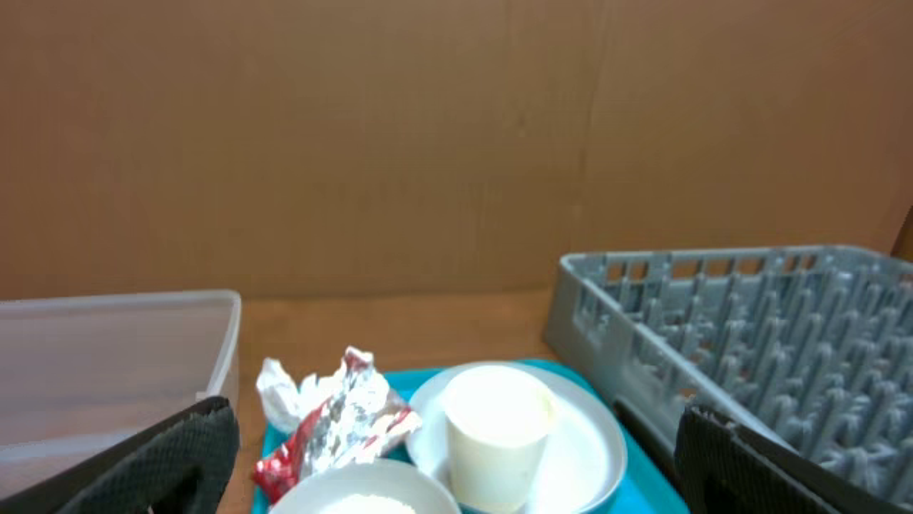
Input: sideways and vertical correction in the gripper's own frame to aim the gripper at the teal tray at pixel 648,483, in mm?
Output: In the gripper's own frame, pointing the fingers straight at the teal tray at pixel 648,483 calls for a shift of 152 millimetres right and 250 millimetres down.
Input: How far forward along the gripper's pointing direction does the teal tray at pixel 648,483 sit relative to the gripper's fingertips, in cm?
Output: 18.0 centimetres from the fingertips.
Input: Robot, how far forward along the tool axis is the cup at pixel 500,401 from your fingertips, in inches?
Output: 7.0 inches forward.
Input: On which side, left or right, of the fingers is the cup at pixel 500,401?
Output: Pretty sure it's right.
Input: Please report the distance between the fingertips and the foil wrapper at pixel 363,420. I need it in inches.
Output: I estimate 11.0 inches.
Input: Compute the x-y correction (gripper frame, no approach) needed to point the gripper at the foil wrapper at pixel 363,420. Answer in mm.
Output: To line the gripper up with the foil wrapper at pixel 363,420 in its own frame, it should move 71 millimetres left and 192 millimetres down.
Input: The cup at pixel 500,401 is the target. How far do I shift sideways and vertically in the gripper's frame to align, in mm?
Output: The alignment correction needed for the cup at pixel 500,401 in the end effector's frame is 30 millimetres right and 162 millimetres down.
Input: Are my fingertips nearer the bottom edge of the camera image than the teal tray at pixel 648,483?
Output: No.
